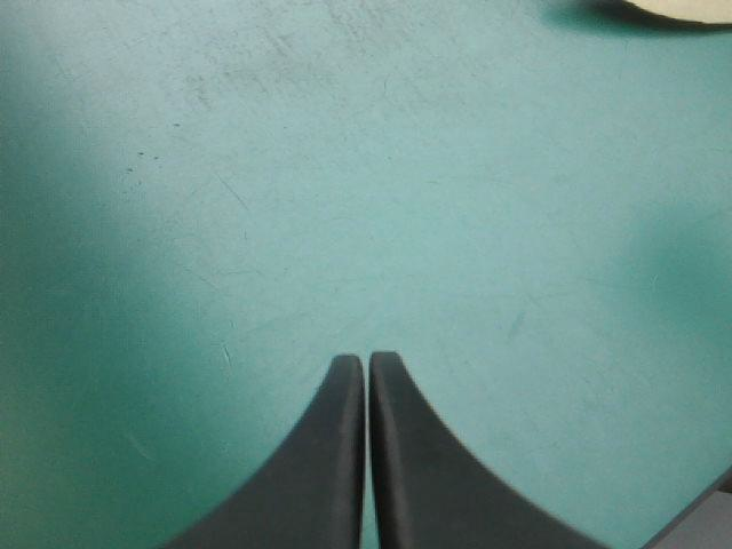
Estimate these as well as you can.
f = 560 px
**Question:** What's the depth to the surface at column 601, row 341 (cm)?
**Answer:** 28.9 cm

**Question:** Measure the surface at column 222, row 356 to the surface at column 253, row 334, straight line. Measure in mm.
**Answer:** 19 mm

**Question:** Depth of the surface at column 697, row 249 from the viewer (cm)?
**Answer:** 31.6 cm

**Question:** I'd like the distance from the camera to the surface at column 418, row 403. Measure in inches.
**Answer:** 3.7 in

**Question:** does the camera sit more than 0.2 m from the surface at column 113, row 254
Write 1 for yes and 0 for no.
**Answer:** 1

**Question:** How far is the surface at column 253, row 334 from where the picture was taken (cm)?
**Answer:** 29.3 cm

